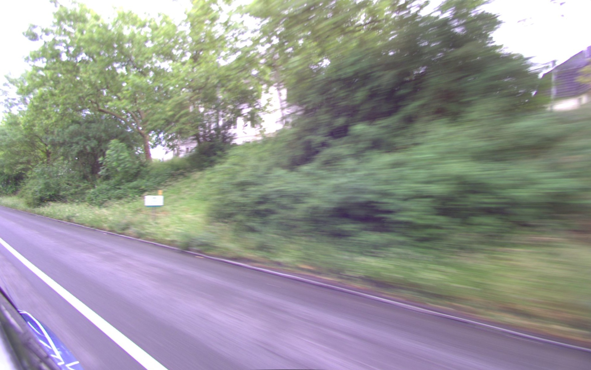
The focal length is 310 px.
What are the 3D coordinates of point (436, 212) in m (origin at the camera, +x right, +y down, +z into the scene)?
(2.40, 0.46, 5.06)

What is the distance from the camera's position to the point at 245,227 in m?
8.23

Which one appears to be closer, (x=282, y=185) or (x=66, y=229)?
(x=282, y=185)

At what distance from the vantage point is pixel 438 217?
202 inches

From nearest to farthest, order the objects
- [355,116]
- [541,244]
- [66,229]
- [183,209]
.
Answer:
[541,244], [355,116], [183,209], [66,229]

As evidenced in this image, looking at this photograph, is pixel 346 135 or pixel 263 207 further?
pixel 346 135

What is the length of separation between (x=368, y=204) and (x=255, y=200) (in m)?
2.99

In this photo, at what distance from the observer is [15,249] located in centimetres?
807

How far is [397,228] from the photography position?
5695mm

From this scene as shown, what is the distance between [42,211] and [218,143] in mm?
14131

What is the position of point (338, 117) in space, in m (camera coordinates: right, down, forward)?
(1.42, -1.92, 9.21)

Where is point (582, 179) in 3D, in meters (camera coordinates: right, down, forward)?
(4.14, -0.06, 4.35)

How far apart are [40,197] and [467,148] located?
89.9 feet

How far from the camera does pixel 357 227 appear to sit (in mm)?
5830

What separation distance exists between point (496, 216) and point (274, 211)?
4.64 metres

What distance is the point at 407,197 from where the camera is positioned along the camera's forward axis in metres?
5.32

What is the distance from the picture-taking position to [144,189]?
16193 millimetres

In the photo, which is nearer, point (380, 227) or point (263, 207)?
point (380, 227)

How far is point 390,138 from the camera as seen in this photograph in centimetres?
807

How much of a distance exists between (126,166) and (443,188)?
17.2 meters

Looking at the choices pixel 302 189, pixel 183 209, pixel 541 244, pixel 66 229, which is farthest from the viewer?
pixel 66 229

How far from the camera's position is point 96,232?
12953mm

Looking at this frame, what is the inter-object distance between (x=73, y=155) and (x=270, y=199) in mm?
18820
